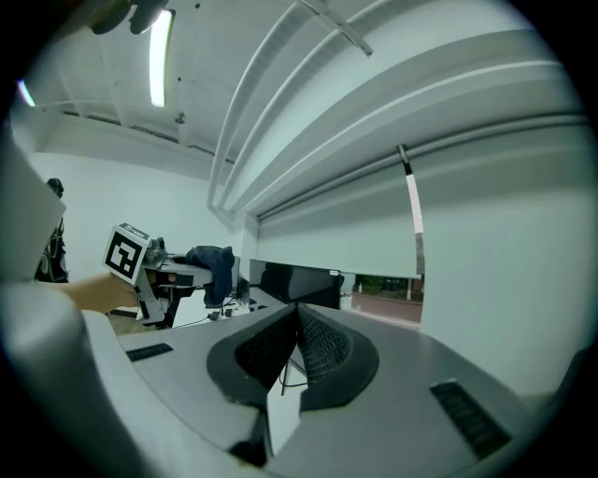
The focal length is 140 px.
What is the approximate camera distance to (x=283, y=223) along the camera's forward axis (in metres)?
1.455

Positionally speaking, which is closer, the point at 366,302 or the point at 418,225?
the point at 418,225

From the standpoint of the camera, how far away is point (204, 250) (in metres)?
0.223

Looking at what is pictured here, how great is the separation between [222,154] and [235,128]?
1.124ft

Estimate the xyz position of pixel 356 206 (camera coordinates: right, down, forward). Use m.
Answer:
(0.351, -0.180, 0.792)

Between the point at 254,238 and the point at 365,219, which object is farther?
the point at 254,238

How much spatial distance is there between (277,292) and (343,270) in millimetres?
448

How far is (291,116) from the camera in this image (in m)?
0.809

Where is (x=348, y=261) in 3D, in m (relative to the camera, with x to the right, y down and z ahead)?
(0.299, 0.144, 0.782)

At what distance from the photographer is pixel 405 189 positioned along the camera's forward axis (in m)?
0.569

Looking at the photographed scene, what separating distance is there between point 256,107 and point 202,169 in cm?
154.7

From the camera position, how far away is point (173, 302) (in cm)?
19.8

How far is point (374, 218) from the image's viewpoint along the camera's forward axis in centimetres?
69.4

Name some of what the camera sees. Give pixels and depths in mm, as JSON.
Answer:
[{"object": "cloth", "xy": [212, 265], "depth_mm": 214}, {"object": "wide monitor", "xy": [294, 285], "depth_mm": 445}]

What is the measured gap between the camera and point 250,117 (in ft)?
5.611

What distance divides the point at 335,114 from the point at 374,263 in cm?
84.5

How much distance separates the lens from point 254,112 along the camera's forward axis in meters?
1.630

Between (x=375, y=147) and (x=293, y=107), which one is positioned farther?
(x=293, y=107)
